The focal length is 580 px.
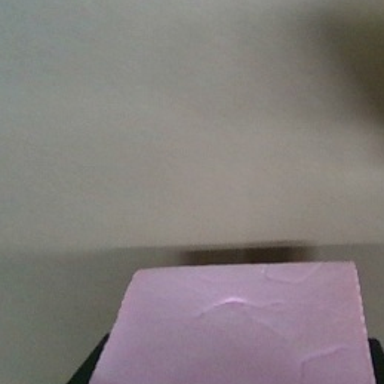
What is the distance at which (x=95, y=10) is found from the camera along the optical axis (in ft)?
0.53

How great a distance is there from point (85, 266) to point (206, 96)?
0.07 meters

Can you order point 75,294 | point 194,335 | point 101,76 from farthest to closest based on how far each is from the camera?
point 75,294
point 101,76
point 194,335

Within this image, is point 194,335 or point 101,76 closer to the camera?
point 194,335

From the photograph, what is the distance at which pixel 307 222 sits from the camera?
17.9 cm

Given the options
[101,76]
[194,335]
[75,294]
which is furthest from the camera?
[75,294]

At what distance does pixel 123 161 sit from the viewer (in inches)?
7.01

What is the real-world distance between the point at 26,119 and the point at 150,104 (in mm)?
37

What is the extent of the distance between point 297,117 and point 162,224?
2.13 inches

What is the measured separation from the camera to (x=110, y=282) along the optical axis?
7.66 inches

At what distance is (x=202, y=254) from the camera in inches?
7.37

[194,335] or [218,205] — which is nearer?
[194,335]

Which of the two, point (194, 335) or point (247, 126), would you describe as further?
point (247, 126)

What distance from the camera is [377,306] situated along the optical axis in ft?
0.62

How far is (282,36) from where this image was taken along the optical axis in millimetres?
159

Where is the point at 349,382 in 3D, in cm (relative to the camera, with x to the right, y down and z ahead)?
(3.3, 4.0, 12.0)

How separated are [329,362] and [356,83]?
7.9 cm

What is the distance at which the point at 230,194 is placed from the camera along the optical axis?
17.9cm

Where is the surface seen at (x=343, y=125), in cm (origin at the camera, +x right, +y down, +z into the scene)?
(4.5, -2.0, 16.6)

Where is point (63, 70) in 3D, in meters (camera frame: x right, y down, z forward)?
(-0.036, -0.035, 0.169)

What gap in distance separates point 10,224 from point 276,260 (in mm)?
84

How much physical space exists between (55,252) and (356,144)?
0.10 metres

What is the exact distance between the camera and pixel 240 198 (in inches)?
7.03
